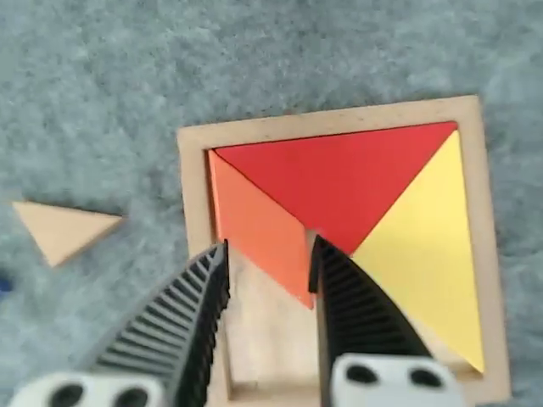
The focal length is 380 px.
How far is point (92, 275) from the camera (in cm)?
16.7
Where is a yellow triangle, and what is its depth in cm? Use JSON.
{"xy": [416, 253], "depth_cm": 15.5}
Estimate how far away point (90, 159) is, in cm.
16.9
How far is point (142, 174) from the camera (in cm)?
16.8
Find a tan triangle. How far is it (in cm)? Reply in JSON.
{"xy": [63, 232], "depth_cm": 15.9}
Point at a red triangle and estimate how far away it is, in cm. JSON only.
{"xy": [338, 182], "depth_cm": 15.5}
